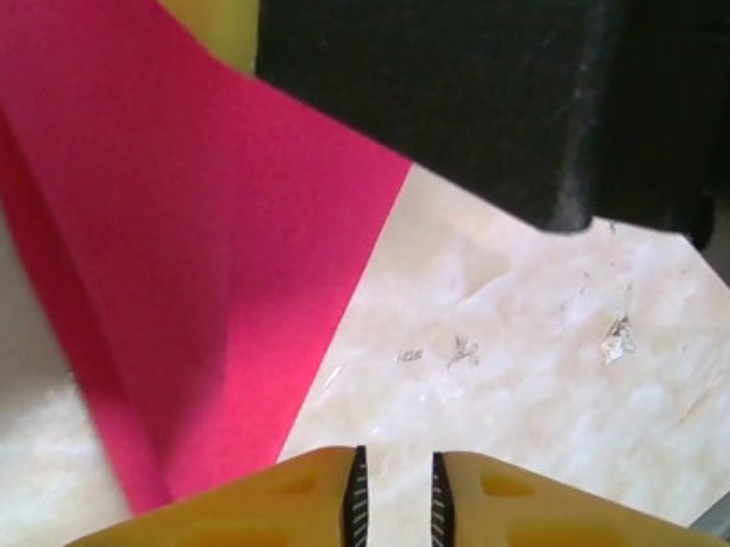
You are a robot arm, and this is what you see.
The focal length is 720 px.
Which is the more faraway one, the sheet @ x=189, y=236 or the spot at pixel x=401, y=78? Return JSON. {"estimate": "sheet @ x=189, y=236"}
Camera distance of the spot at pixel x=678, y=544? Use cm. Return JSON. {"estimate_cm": 6.7}
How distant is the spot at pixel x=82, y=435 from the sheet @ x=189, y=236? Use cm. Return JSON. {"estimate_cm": 3.5}
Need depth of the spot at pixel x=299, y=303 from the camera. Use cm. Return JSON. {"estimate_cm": 13.0}
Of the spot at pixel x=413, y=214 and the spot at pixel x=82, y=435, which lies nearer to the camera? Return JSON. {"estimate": "spot at pixel x=82, y=435"}
